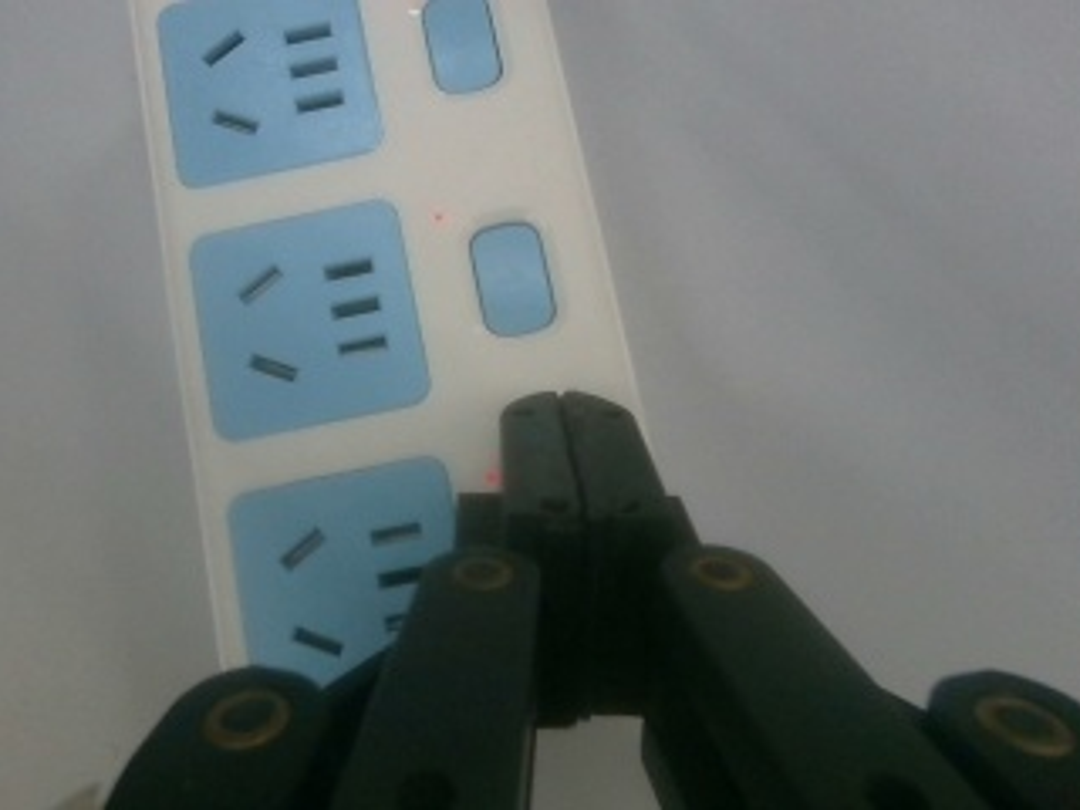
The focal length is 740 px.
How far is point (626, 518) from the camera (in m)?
0.075
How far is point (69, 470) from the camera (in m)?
0.143
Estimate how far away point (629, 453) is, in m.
0.084
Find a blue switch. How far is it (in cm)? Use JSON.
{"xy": [507, 254], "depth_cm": 11.6}
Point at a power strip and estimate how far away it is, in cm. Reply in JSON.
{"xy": [389, 271], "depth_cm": 11.6}
